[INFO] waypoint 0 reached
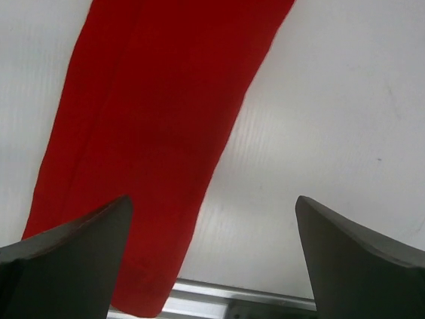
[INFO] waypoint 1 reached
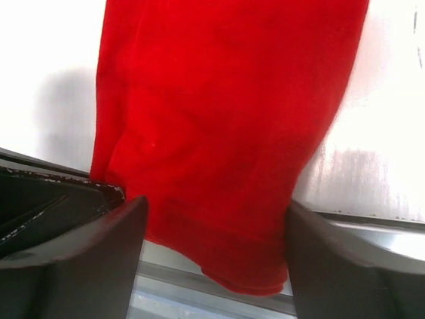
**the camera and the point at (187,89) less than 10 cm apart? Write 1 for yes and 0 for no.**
0

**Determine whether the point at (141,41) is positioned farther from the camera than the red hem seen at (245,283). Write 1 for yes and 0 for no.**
1

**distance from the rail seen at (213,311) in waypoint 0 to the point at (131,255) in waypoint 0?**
11.7 cm

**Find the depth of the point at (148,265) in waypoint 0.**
31.2 cm

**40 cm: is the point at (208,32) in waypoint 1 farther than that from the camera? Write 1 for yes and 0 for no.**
0

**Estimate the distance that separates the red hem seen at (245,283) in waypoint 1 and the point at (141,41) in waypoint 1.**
16.0 cm

